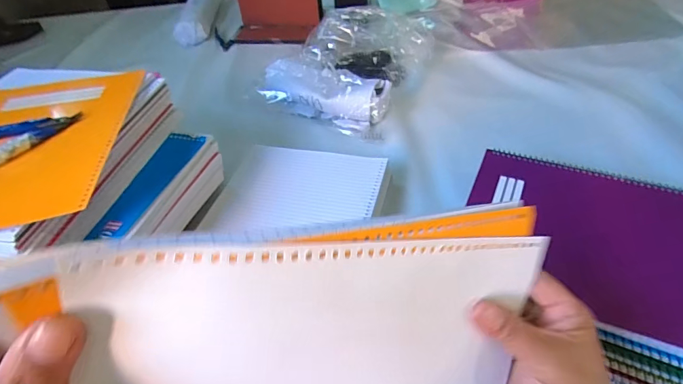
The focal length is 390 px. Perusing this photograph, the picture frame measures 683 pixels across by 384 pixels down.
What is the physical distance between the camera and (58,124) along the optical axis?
0.404m

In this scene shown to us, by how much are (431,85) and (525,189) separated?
35.1 cm

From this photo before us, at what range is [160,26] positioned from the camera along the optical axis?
3.399ft

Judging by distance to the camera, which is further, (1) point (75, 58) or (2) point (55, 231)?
(1) point (75, 58)

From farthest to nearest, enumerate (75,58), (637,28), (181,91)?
(75,58) → (637,28) → (181,91)

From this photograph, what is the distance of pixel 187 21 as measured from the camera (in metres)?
0.901

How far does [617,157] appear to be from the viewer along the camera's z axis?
0.559 metres

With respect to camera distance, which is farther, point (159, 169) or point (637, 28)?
point (637, 28)

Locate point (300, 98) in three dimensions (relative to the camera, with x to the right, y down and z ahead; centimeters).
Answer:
(-7.0, -15.9, 66.4)

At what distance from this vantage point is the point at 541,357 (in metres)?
0.224

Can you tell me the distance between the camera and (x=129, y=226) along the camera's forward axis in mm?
384

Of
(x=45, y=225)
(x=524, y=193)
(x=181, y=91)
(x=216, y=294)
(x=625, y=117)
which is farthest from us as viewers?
(x=181, y=91)

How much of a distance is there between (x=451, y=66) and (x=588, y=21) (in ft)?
1.483

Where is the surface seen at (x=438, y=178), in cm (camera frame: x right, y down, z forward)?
(13.9, -2.0, 55.7)

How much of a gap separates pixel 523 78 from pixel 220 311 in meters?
0.737

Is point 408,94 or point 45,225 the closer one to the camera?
point 45,225

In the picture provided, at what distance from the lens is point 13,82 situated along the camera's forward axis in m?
0.490

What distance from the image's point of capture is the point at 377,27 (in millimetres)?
703

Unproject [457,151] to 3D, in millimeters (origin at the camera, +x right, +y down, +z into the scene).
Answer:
(177, -61, 592)

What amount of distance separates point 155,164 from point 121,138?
0.052 meters

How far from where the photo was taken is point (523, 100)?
0.685 metres

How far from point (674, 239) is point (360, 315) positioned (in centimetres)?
33.9
